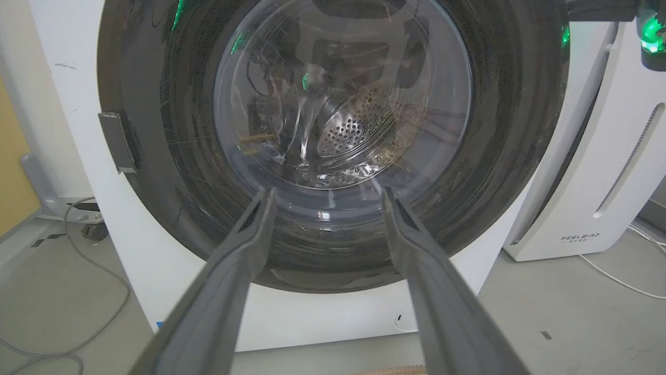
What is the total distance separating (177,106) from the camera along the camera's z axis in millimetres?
265

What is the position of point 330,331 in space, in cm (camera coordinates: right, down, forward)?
(-0.5, 28.0, 51.4)

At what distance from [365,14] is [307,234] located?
0.275 m

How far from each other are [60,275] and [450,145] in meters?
0.982

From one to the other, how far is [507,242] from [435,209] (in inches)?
24.12

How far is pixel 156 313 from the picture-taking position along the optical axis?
0.423 meters

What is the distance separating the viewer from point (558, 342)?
1.915 feet

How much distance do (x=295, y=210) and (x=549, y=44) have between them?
353 millimetres

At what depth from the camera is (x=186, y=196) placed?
30.0 centimetres

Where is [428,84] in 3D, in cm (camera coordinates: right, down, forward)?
(12.1, -13.2, 32.9)

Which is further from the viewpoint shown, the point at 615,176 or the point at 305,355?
the point at 615,176

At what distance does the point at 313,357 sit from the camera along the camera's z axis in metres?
0.527

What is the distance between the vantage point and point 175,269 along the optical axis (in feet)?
1.258

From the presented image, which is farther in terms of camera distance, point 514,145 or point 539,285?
point 539,285

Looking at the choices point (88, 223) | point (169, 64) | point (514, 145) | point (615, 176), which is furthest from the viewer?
point (88, 223)

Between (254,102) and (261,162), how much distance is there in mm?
79

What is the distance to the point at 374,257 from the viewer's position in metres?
0.374

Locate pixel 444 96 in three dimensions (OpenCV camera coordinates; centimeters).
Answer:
(14.3, -11.7, 33.0)

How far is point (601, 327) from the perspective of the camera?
2.017 ft

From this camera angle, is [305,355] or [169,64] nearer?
[169,64]

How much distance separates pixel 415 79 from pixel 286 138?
18.2 cm

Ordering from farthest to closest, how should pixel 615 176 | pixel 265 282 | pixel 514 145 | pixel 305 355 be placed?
pixel 615 176
pixel 305 355
pixel 265 282
pixel 514 145

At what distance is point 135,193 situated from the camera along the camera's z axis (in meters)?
0.286
